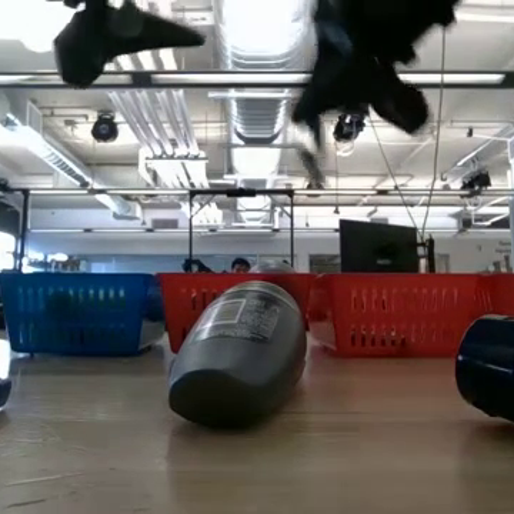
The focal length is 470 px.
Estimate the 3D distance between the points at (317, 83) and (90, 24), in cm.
18.2
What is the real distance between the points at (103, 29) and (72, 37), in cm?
2.9
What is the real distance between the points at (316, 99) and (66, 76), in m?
0.21
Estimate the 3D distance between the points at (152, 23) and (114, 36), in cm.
3.6
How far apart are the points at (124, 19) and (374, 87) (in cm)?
20.8
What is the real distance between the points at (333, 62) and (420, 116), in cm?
10.2
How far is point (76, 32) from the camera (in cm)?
37.6
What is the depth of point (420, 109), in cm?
40.8
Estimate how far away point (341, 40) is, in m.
0.36
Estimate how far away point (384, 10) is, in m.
0.35
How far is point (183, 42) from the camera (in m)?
0.38
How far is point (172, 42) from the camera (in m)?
0.38
